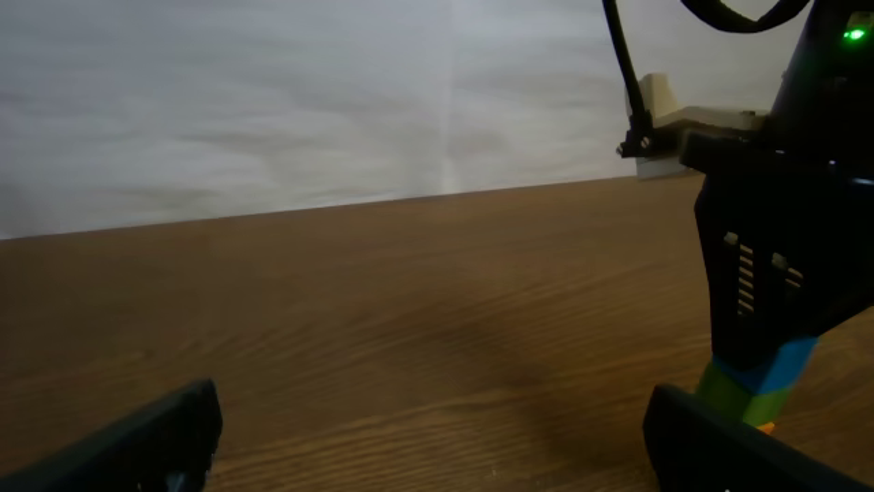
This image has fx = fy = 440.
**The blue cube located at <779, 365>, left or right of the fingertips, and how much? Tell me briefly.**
5.8 in to the right, roughly.

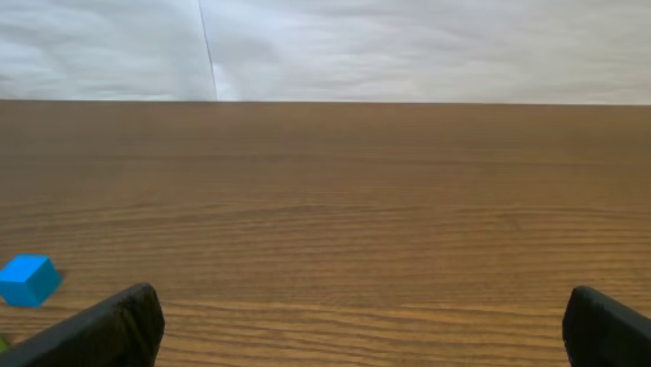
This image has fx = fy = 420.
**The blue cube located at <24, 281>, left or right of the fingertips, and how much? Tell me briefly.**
9.6 in to the left, roughly.

